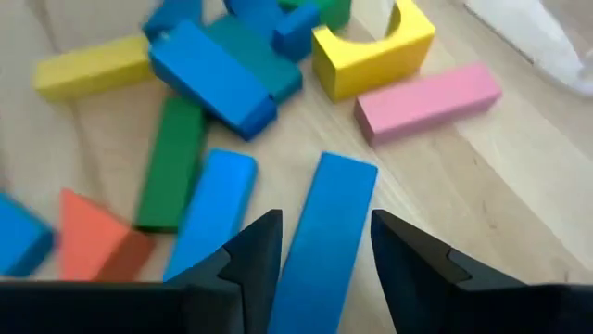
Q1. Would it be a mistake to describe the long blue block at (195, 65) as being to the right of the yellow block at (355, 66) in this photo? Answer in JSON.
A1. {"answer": "yes"}

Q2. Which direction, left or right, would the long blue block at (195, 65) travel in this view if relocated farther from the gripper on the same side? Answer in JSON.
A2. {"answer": "left"}

